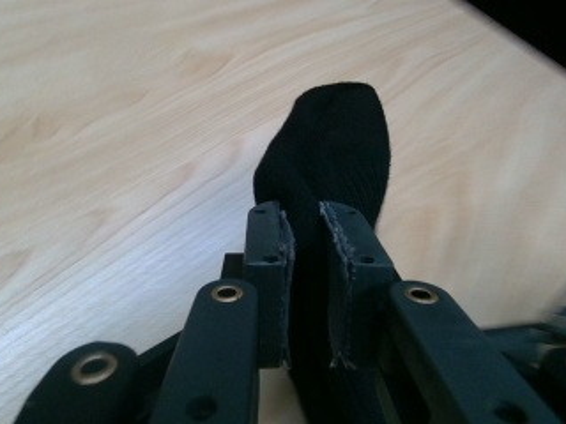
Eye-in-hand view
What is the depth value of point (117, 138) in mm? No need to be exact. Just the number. 194
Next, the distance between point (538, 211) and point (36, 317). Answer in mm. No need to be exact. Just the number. 287
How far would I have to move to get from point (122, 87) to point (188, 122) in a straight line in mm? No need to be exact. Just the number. 44
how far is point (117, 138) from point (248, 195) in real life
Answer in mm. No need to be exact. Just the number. 74
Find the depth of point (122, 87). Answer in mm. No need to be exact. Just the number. 215
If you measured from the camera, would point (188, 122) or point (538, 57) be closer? point (188, 122)
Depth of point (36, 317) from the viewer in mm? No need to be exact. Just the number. 139
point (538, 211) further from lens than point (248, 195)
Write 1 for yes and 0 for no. 1
